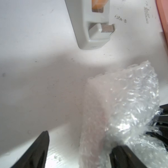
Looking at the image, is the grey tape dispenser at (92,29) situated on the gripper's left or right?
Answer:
Right
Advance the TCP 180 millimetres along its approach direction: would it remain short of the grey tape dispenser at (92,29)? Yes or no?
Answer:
No
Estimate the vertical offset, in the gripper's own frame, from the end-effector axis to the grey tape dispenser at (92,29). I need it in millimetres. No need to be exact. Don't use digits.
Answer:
Ninety-one millimetres up
